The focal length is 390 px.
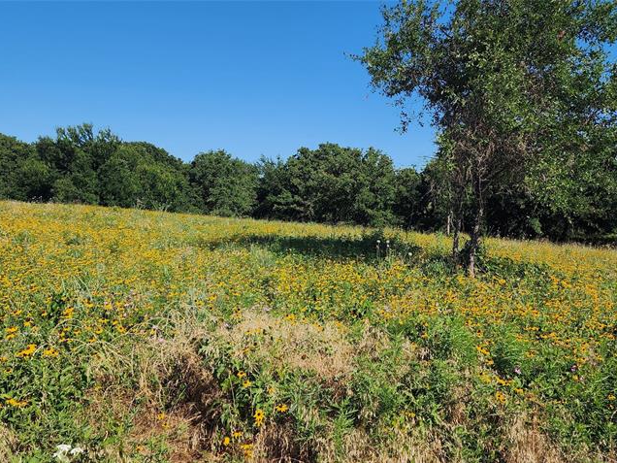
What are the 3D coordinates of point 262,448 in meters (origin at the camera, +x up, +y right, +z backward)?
(-2.41, -0.49, -4.41)

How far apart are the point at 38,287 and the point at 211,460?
14.5ft

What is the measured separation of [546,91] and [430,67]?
309 centimetres

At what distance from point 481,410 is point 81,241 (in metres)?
12.3

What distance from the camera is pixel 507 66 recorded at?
9162 millimetres

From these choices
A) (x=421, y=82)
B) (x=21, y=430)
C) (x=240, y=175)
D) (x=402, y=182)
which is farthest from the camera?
(x=240, y=175)

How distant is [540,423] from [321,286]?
4530 millimetres

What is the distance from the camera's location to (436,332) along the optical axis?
5564 mm

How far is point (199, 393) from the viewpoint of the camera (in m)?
5.16

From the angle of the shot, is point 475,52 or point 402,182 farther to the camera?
point 402,182

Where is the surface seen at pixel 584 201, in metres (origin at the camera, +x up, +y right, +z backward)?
(0.82, 7.56, -10.21)

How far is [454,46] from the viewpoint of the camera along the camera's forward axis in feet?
34.4

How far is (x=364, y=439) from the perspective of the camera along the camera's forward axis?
430 centimetres

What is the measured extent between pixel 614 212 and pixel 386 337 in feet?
111

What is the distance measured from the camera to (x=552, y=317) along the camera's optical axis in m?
6.74

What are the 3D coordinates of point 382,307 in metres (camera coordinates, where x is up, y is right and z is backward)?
(-1.32, 1.32, -6.81)

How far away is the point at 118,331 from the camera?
5.57 meters

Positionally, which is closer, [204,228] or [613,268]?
[613,268]

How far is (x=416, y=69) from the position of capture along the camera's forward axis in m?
10.9

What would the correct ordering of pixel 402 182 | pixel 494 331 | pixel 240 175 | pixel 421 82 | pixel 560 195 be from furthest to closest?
pixel 240 175, pixel 402 182, pixel 421 82, pixel 560 195, pixel 494 331

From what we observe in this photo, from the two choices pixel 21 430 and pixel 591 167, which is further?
pixel 591 167

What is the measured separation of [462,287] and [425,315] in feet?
10.3

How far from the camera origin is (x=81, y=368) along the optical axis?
4958 millimetres
